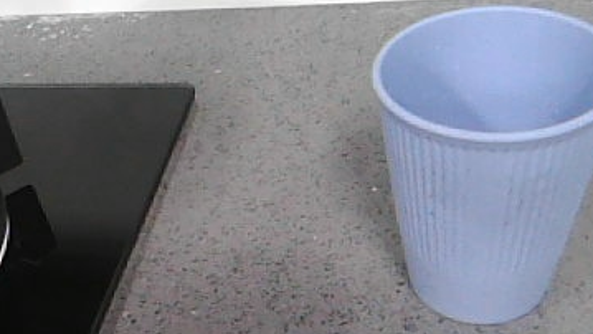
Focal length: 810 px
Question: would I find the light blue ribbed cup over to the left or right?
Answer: right

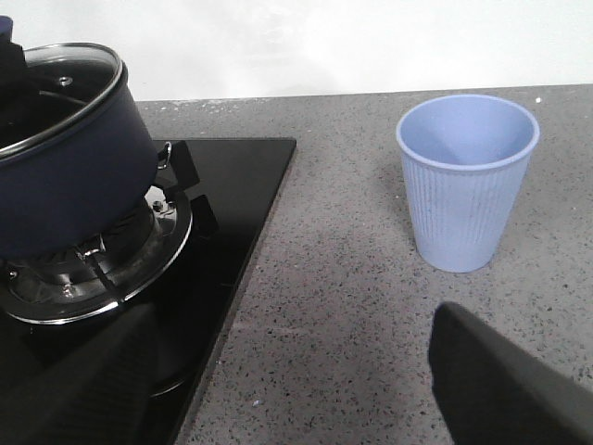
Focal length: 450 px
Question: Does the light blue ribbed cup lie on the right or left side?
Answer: right

